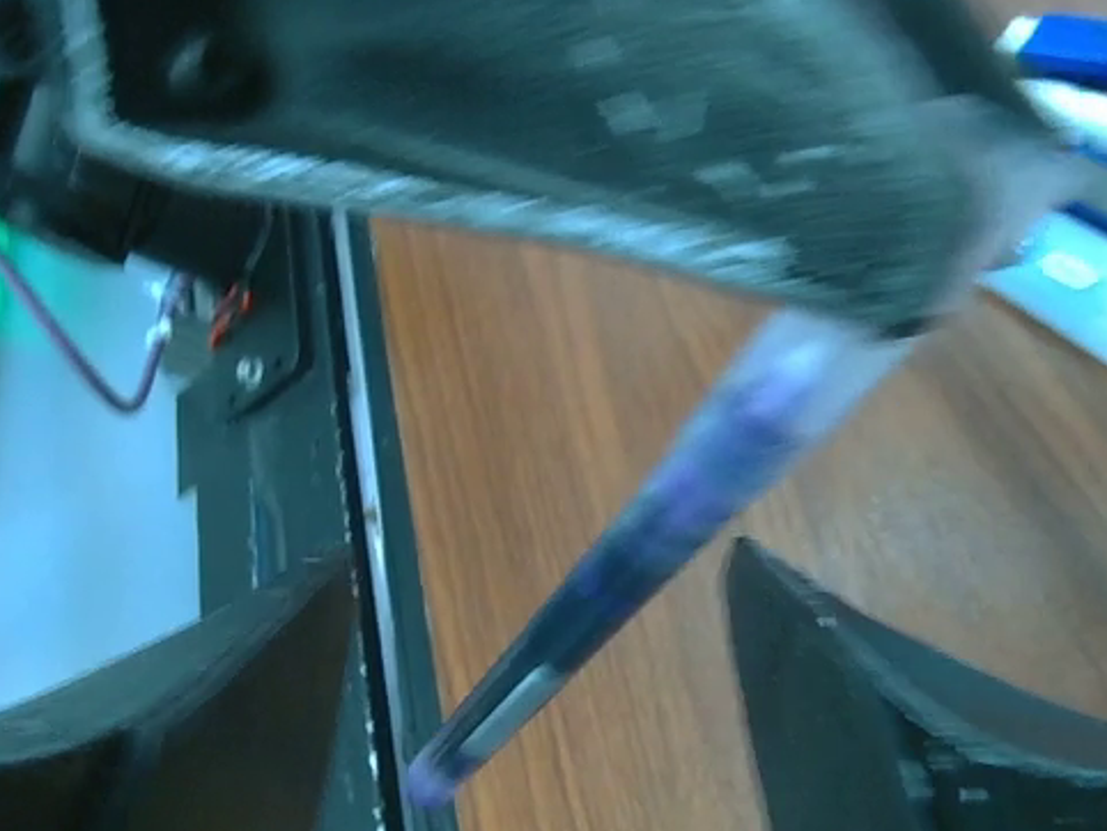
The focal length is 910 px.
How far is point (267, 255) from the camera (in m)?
0.468
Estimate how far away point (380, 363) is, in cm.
40.9
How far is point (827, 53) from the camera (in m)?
0.061
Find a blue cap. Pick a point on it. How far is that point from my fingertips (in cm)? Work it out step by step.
Where the fingertips would meet: at (538, 561), depth ~ 14.9 cm
Blue cap: at (1057, 47), depth ~ 22.5 cm
Forward = object depth - fingertip depth = 22.5 - 14.9 = 7.6 cm
Right of the fingertips ~ 13.0 cm
Down from the fingertips ~ -12.0 cm
Distance = sqrt(forward**2 + right**2 + down**2) = sqrt(7.6**2 + 13.0**2 + (-12.0)**2) = 19.3 cm
